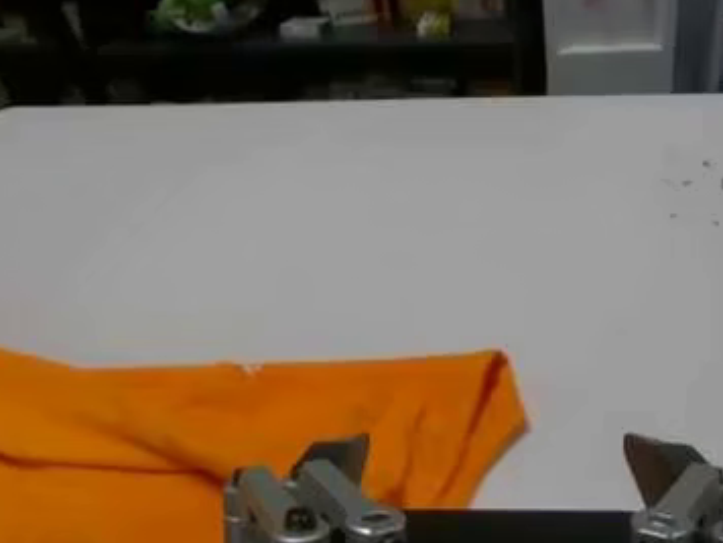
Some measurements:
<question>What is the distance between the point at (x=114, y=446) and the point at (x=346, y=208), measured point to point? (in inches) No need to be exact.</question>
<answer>I get 10 in.</answer>
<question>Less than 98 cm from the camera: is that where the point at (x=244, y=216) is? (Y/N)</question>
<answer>Y.</answer>
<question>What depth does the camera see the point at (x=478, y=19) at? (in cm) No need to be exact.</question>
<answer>Close to 178 cm.</answer>
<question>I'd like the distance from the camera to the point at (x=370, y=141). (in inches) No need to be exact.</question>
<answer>25 in from the camera.</answer>
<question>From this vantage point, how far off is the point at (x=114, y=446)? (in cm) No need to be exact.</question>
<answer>Somewhere near 40 cm.</answer>
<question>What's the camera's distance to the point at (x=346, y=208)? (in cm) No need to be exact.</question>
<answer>The point at (x=346, y=208) sits about 56 cm away.</answer>
